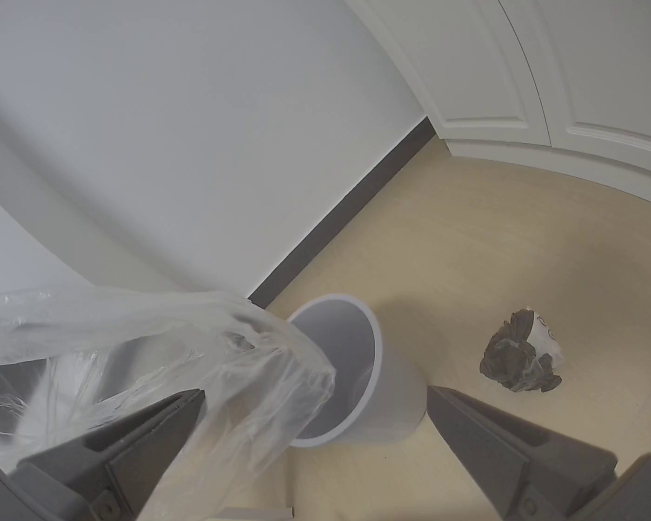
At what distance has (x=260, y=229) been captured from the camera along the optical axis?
87.7 centimetres

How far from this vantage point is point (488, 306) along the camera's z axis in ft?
1.40

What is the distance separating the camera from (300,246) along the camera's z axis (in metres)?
0.96

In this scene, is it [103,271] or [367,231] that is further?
[367,231]

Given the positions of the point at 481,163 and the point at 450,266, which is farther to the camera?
the point at 481,163

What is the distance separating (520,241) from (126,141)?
114.7 cm

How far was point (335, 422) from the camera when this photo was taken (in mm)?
414

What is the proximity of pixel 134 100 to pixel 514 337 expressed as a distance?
3.552 ft

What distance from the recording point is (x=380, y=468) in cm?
35.2

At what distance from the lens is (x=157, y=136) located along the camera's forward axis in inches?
24.74

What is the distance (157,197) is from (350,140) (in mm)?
730

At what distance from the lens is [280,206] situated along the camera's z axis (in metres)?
0.87

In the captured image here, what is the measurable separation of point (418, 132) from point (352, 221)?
1.606 feet

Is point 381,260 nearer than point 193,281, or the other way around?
point 381,260

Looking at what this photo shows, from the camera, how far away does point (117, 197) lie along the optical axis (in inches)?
25.34

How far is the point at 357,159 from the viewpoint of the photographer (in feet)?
2.96

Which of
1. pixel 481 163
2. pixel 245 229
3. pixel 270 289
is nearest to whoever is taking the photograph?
pixel 481 163

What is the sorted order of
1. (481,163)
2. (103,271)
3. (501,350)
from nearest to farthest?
1. (501,350)
2. (103,271)
3. (481,163)

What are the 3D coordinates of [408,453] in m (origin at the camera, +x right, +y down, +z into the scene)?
(0.155, 0.343, 0.344)

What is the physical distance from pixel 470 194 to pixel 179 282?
3.460 feet

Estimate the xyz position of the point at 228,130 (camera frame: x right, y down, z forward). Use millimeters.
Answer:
(-316, -436, 707)

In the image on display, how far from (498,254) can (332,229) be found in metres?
0.63

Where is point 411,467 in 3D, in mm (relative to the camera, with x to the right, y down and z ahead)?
(157, 360, 323)
